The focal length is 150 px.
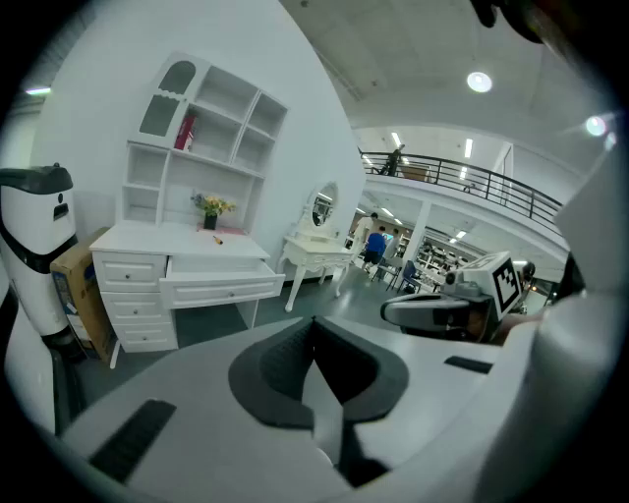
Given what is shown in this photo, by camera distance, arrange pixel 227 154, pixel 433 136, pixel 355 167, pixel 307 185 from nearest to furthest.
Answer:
pixel 227 154 → pixel 307 185 → pixel 355 167 → pixel 433 136

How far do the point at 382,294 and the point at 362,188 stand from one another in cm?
227.3

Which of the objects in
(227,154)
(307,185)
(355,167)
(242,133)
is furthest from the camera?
(355,167)

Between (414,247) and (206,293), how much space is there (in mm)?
4299

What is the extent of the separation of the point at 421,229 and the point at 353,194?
2.391 metres

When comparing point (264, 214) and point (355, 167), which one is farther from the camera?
point (355, 167)

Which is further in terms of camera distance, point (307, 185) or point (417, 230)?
point (417, 230)

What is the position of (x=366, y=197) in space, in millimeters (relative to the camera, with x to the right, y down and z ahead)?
(1905, -1805, 5014)

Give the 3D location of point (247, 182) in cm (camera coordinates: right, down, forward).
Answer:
(-60.8, -60.9, 123.9)

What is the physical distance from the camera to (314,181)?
1771 millimetres

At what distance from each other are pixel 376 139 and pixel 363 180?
289.6 cm

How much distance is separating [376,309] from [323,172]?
7.545 ft

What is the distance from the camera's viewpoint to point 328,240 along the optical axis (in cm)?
218.7

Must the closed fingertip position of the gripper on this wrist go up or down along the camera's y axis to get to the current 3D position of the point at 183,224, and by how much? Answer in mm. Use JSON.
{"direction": "up", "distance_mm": 242}

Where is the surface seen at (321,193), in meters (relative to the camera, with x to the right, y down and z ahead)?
(0.116, -0.731, 1.894)

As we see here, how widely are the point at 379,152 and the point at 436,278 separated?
407.0 centimetres

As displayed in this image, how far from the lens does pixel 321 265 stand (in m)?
1.733

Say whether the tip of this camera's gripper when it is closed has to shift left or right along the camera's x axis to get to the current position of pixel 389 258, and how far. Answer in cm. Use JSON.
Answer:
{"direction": "right", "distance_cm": 197.5}

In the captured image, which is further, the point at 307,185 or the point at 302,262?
the point at 307,185

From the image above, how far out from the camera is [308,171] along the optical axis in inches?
64.41

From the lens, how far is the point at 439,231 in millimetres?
4029

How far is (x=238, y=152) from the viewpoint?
3.512 feet

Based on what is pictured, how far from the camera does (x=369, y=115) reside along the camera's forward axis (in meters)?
3.234

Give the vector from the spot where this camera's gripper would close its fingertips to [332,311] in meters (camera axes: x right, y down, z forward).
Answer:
(0.256, 0.811, 1.789)

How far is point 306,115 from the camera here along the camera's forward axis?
4.254ft

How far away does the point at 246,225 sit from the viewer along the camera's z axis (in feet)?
4.262

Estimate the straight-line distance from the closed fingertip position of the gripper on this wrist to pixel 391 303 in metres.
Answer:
0.092
